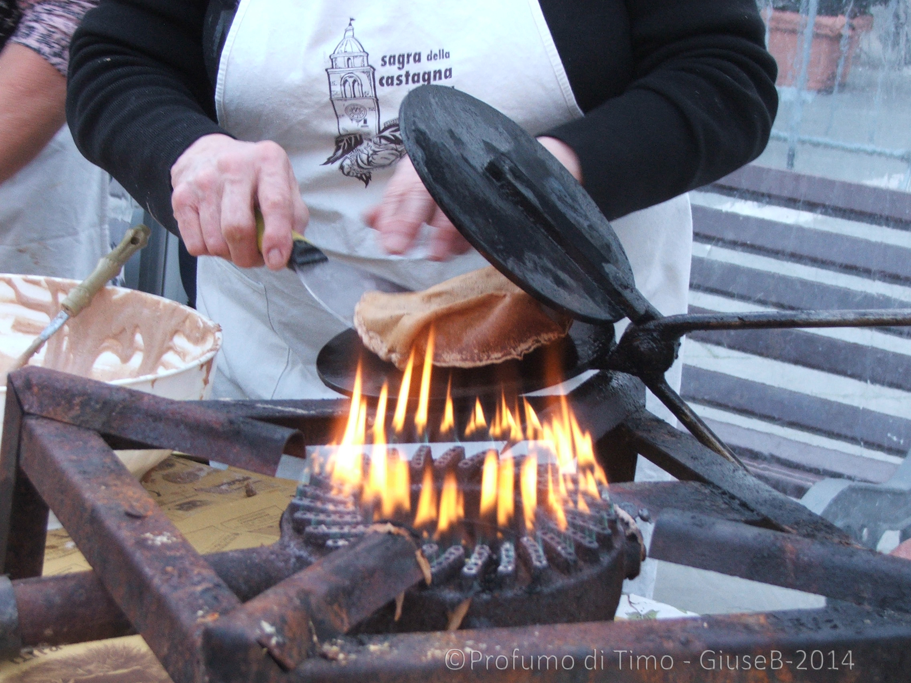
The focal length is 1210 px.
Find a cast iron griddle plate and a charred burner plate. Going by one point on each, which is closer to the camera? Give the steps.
Cast iron griddle plate: pixel (464, 379), depth ≈ 85.5 cm
Charred burner plate: pixel (484, 554), depth ≈ 71.3 cm
Compare the depths: 71.3 < 85.5
Closer: charred burner plate
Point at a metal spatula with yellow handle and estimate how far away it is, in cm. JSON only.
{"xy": [330, 276], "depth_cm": 94.0}
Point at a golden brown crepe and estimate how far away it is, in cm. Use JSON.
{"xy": [456, 322], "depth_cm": 86.9}
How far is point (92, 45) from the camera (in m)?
1.08
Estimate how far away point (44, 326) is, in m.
1.14
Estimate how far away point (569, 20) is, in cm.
105.7
